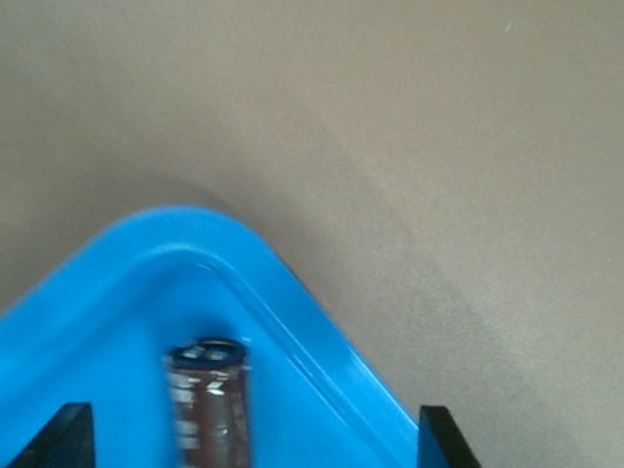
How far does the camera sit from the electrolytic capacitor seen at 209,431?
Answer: 18 centimeters
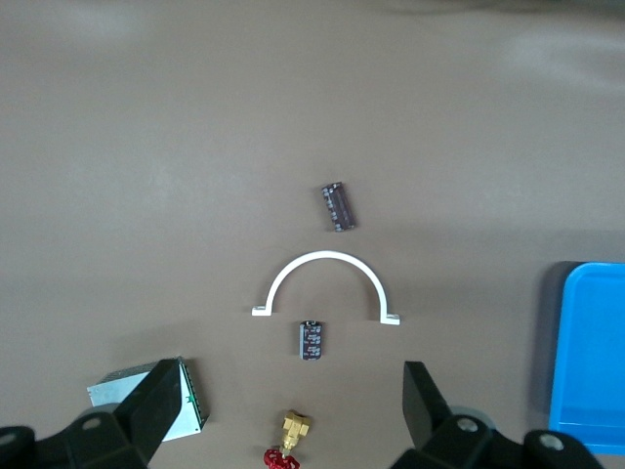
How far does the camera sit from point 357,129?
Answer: 51 centimeters
